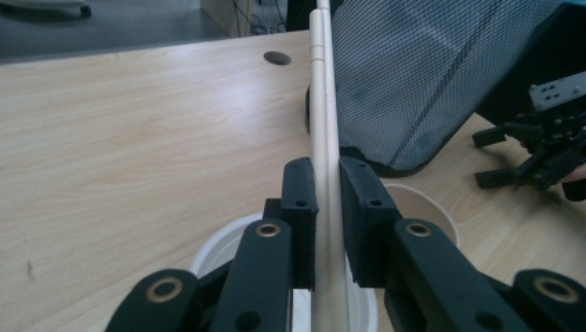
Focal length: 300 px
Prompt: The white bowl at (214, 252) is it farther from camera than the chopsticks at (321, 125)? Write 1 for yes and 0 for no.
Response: 1

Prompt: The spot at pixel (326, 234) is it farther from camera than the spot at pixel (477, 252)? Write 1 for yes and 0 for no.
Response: 0

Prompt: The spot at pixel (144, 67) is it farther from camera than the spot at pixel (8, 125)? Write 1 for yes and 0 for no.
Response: 1

